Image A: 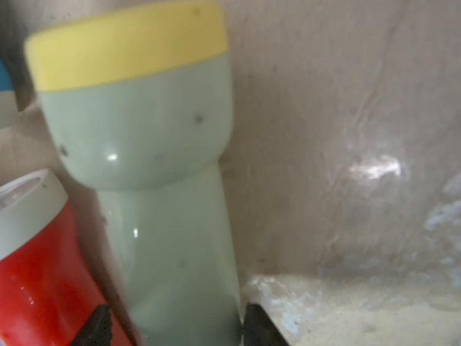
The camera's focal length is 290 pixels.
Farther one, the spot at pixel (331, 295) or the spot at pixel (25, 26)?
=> The spot at pixel (331, 295), I'd say.
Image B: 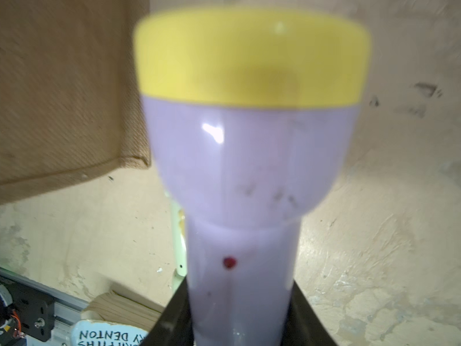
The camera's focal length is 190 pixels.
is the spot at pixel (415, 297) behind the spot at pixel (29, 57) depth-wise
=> Yes.
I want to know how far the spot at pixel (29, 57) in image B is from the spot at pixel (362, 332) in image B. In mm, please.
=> About 340 mm apart.
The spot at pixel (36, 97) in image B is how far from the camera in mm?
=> The spot at pixel (36, 97) in image B sits about 125 mm away.
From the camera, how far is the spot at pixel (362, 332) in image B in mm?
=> I'd estimate 194 mm.
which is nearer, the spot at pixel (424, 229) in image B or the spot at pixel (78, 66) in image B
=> The spot at pixel (78, 66) in image B is closest.
